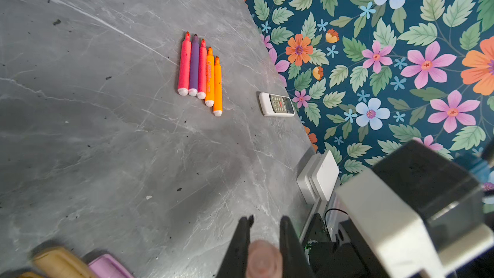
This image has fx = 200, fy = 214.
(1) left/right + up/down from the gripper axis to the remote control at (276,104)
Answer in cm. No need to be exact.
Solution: right 2 centimeters, down 11 centimeters
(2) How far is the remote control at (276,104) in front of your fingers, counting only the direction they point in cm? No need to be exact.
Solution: 39 centimeters
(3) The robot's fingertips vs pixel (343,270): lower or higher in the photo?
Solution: higher
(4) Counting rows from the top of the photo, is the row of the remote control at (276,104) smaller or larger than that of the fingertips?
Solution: smaller
